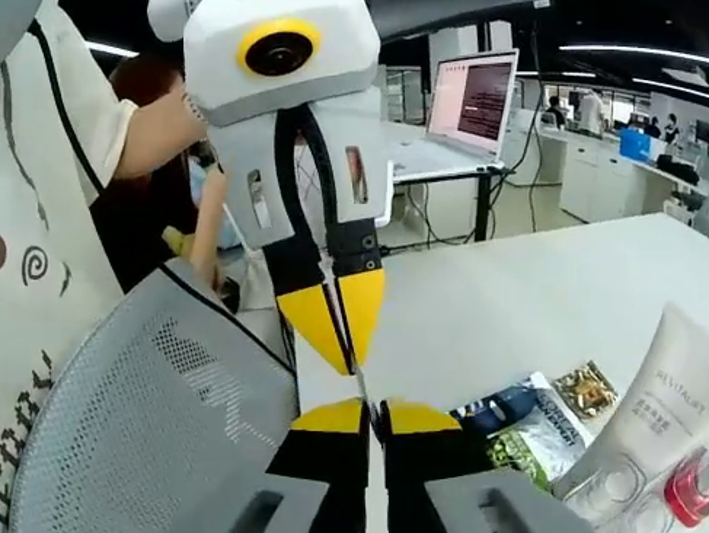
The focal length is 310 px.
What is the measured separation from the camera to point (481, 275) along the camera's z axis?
43.9cm

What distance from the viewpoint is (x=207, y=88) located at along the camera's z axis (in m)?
0.089

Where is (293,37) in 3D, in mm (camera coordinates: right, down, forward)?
(-20, -69, 73)

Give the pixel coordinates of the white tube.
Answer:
(660,404)

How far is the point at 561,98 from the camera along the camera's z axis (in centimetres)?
352.2

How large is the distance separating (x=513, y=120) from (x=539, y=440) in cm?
366.6

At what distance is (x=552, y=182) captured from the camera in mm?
2992

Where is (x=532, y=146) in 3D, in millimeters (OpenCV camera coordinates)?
(1985, -1367, 2868)

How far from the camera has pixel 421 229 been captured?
2043 millimetres

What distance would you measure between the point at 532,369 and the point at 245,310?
24.34 inches

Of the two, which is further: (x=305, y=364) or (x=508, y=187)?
(x=508, y=187)

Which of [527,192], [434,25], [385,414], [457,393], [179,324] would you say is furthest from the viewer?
[527,192]

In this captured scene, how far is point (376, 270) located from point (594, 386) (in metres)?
0.286

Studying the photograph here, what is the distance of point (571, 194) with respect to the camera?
2.285 metres

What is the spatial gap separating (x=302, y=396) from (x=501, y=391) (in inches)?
7.71

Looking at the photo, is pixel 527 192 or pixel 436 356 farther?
pixel 527 192

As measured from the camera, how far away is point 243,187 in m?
0.125

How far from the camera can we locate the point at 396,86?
4.409 meters
